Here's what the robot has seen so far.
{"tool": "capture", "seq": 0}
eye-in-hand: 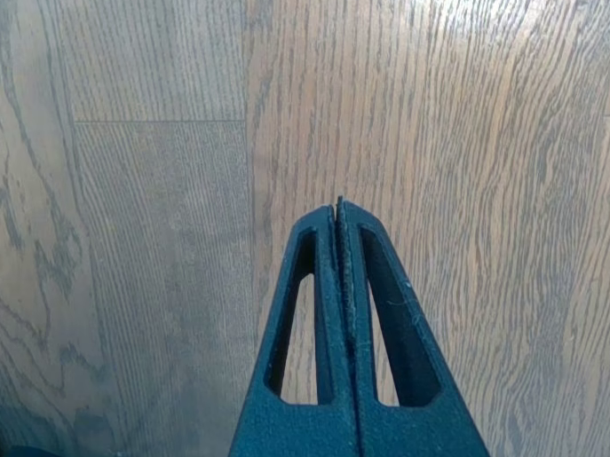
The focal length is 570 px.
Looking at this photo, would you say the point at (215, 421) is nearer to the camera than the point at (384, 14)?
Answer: No
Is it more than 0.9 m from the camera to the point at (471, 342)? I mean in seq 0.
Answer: No
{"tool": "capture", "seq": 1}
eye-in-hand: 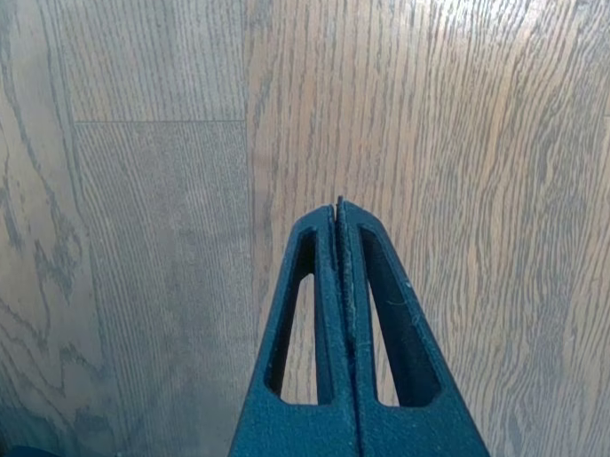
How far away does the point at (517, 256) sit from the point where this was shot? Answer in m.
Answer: 0.440 m
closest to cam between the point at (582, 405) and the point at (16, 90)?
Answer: The point at (16, 90)
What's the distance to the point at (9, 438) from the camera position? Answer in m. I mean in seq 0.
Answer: 0.504 m
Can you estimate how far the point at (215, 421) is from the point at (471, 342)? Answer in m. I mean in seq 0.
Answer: 0.228 m
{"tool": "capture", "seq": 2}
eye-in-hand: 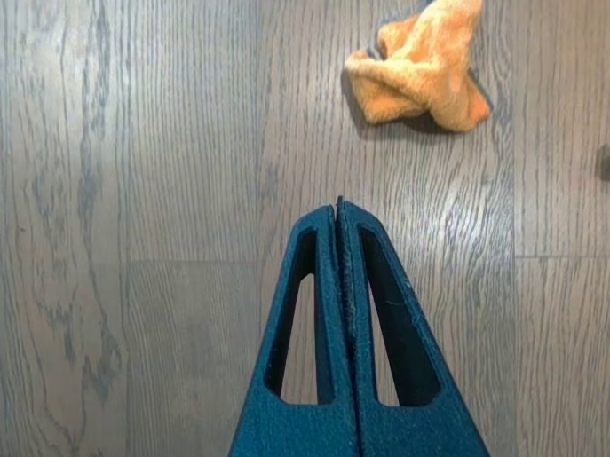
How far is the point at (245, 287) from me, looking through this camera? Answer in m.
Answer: 0.554 m
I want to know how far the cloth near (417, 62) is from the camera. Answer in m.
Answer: 0.502 m
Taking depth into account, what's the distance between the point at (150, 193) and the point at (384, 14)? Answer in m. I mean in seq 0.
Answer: 0.209 m
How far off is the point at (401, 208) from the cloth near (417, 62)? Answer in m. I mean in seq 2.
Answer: 0.137 m
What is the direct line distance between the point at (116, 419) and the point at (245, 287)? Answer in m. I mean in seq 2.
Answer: 0.182 m
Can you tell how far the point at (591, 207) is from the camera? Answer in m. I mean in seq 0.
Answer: 0.429 m
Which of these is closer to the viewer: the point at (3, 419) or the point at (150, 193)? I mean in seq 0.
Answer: The point at (150, 193)
